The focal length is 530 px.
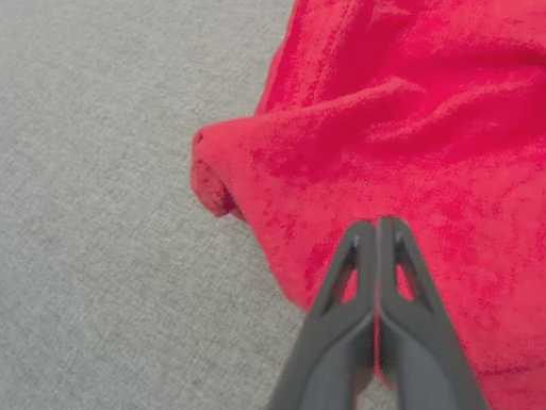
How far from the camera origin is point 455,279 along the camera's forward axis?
137 millimetres

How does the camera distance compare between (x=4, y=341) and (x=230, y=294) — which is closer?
(x=230, y=294)

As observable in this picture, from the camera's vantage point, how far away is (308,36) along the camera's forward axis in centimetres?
17.9

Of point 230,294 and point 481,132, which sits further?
point 230,294

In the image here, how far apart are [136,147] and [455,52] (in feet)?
0.543

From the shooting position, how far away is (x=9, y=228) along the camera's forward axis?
281 millimetres

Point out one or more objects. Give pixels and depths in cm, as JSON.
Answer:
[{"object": "red cloth", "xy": [484, 100], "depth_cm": 15.9}]

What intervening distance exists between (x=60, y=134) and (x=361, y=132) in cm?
20.2

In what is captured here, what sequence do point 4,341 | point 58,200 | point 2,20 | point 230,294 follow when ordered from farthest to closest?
point 2,20 → point 58,200 → point 4,341 → point 230,294

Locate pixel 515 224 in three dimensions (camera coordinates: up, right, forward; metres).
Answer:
(-0.006, 0.068, 0.140)

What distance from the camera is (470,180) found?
156mm

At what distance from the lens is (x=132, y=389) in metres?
0.205

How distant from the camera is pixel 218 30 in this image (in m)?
0.302

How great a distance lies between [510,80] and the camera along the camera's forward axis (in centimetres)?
16.0

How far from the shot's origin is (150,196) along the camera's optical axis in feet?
0.818

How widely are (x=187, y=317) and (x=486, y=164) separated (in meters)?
0.123

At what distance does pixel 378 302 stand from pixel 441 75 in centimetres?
11.4

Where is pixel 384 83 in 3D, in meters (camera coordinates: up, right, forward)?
(0.040, 0.037, 0.171)
